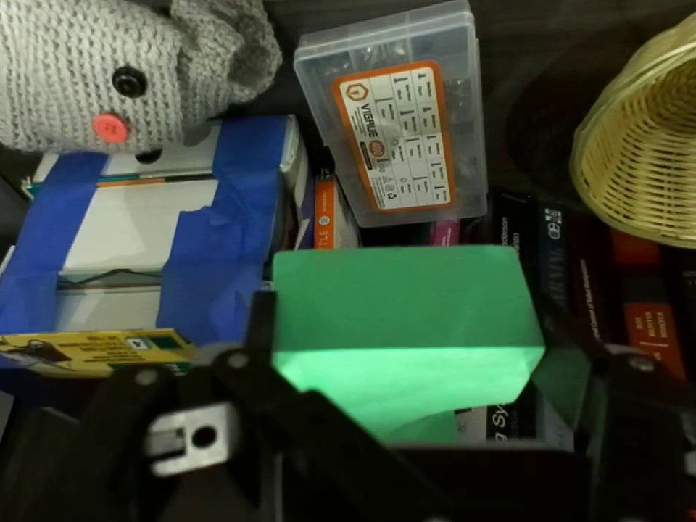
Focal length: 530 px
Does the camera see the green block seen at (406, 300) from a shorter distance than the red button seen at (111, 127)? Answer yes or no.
yes
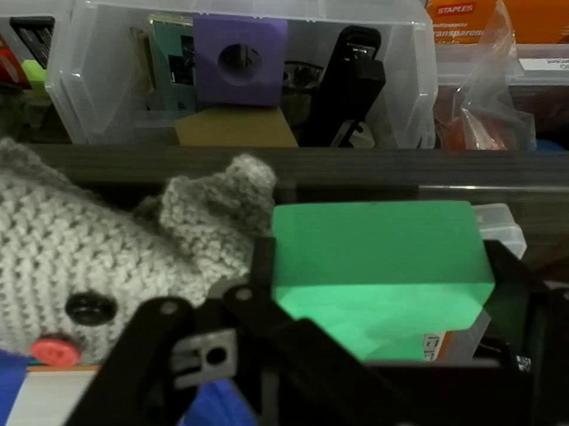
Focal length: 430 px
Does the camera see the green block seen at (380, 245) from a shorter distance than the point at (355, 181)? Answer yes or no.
yes
